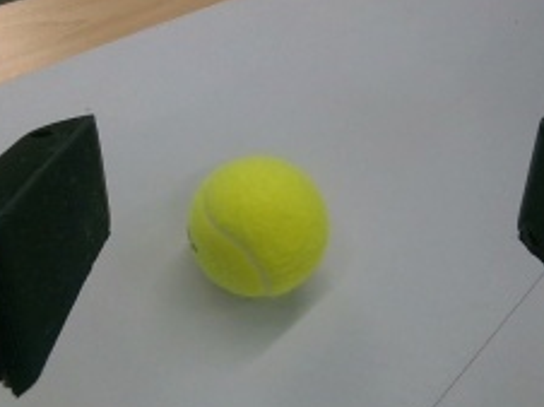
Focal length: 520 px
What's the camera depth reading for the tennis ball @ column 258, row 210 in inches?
Depth: 8.7 in.
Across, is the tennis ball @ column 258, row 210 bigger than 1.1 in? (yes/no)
Yes
